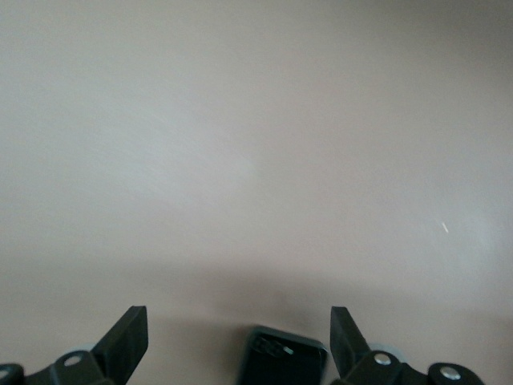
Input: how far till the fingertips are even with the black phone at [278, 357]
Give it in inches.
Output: 3.3 inches more.
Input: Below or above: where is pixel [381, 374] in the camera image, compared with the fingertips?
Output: Pixel [381, 374] appears below the fingertips in the camera image.
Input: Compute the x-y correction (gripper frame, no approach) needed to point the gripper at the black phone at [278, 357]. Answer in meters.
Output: It's 0.026 meters right and 0.079 meters down.
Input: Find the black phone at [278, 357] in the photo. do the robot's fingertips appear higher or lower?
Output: The robot's fingertips are higher in the photo.
